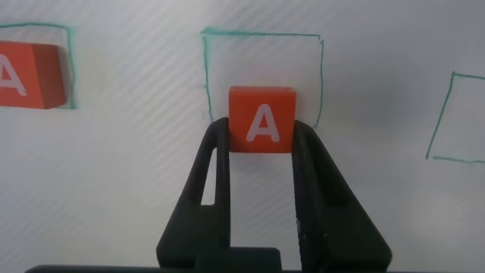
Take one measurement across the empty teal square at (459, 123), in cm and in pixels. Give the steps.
Physical span: about 4.6 cm
Opposite edges: (455, 160), (465, 74)
Apparent span = sqrt((465 - 455)^2 + (160 - 74)^2) = 87 px
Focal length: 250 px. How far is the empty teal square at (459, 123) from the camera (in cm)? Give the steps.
Depth = focal length * physical span / apparent span = 250 * 4.6 / 87 = 13.2 cm
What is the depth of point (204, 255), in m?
0.063
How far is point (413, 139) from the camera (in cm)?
13.1
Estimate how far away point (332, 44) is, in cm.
11.6
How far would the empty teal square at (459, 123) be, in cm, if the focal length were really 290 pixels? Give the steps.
Depth = focal length * physical span / apparent span = 290 * 4.6 / 87 = 15.3 cm
